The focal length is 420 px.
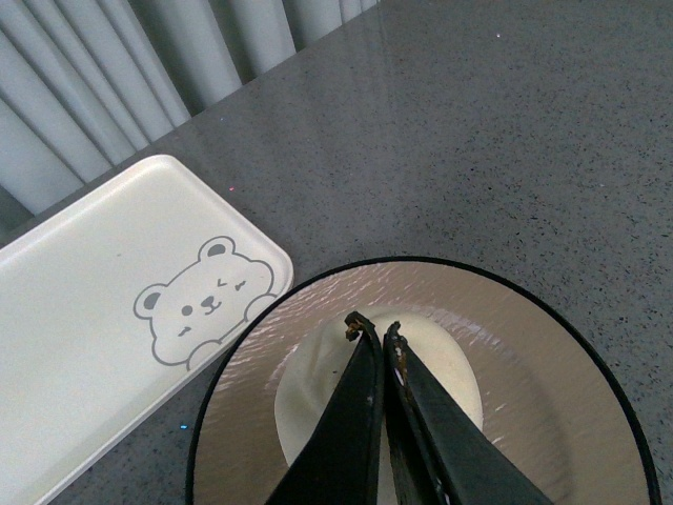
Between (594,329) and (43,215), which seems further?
(43,215)

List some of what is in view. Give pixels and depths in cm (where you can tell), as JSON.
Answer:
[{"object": "plate", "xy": [547, 400], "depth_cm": 21.0}, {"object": "cream tray", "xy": [96, 337], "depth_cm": 34.1}, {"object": "off-white bun", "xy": [436, 368]}]

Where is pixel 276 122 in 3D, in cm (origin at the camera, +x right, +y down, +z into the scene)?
(-6.8, -15.6, 48.2)

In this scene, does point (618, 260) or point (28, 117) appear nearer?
point (618, 260)

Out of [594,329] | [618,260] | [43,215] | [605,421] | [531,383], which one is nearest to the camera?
[605,421]

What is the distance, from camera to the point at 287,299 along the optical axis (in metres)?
0.265

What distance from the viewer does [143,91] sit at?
1.561ft

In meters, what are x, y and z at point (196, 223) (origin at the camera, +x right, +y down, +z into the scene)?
(-0.135, -0.034, 0.406)

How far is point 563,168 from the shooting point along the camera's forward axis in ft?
1.156

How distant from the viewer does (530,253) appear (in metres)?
0.306

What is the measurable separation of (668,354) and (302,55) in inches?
20.70

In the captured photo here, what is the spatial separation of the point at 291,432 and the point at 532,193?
12.16 inches

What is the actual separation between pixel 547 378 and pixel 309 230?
0.219 m

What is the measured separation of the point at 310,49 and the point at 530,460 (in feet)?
1.810

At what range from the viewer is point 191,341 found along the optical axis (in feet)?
1.050

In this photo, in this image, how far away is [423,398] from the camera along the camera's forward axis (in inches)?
2.97

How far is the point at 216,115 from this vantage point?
517mm

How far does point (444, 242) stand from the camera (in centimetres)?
32.9
